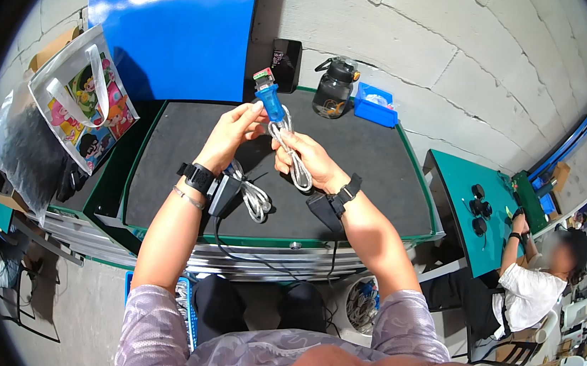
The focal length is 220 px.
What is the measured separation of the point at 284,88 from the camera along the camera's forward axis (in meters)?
0.60

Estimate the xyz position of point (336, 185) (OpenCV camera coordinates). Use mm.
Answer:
(72, 4, 365)

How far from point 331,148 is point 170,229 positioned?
41.5 centimetres

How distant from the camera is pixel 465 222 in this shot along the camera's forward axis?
0.66 meters

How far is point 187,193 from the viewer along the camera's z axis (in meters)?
0.30

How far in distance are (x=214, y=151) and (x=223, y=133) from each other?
3.1 centimetres

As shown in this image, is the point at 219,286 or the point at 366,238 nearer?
the point at 366,238

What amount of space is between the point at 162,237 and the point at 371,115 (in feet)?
1.92

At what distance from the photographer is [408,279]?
31.4 cm

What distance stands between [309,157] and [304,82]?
38.2 centimetres

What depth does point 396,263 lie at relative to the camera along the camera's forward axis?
0.33 metres

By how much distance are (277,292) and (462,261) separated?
846 mm

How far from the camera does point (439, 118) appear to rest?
713 mm

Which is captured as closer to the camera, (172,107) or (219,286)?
(172,107)

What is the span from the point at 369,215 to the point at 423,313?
0.19 m

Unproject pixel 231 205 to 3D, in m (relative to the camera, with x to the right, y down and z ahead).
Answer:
(-0.106, 0.038, 0.362)

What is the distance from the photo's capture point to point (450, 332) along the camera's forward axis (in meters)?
1.03

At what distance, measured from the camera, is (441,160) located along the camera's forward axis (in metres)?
0.82

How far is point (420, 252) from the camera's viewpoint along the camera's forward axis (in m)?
1.46

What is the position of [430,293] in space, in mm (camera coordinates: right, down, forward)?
(912, 745, 1116)

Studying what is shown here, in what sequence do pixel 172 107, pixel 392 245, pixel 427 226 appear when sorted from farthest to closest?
1. pixel 172 107
2. pixel 427 226
3. pixel 392 245

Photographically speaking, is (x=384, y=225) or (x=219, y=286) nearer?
(x=384, y=225)

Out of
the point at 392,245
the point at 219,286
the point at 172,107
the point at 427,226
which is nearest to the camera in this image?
the point at 392,245
